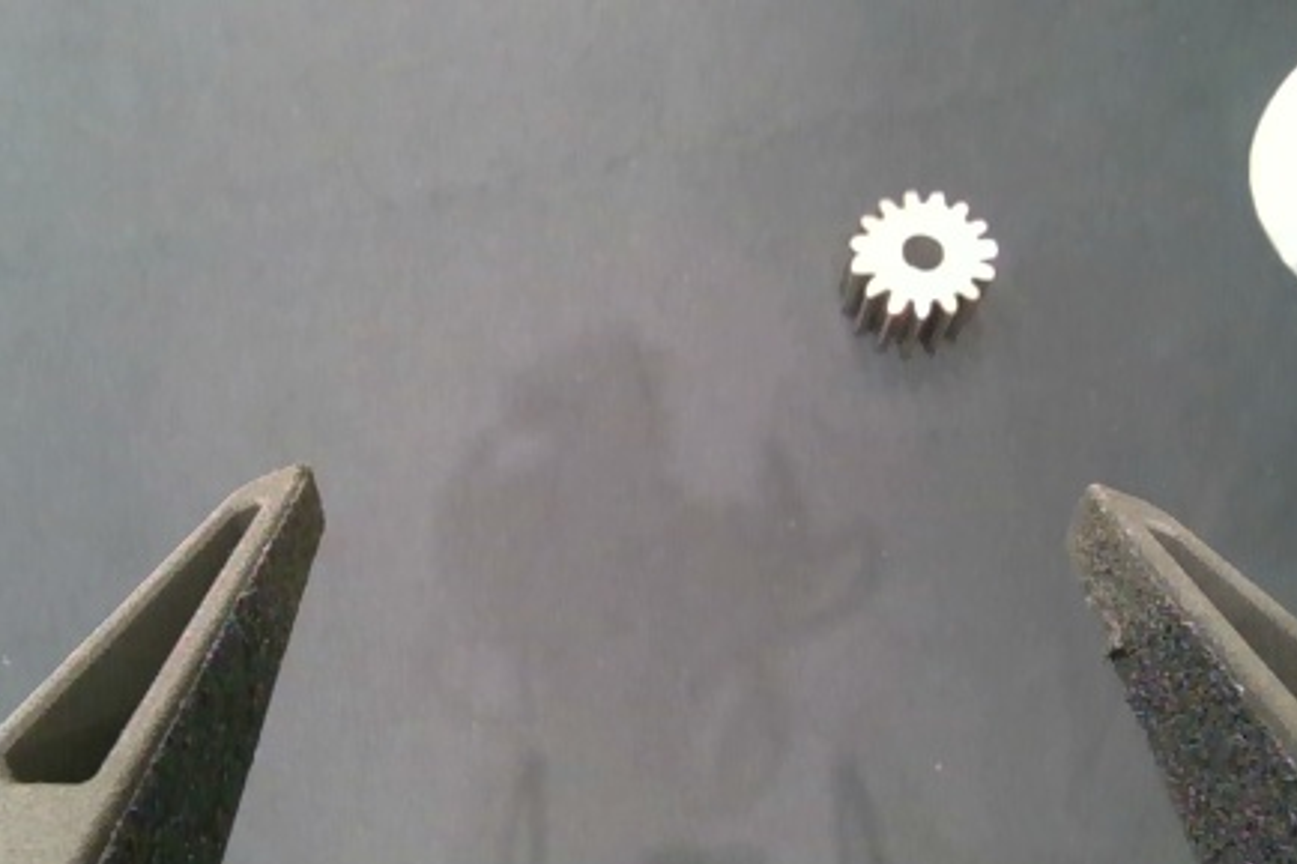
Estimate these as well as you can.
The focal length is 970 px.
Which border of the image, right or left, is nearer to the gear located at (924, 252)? right
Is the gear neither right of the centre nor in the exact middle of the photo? no
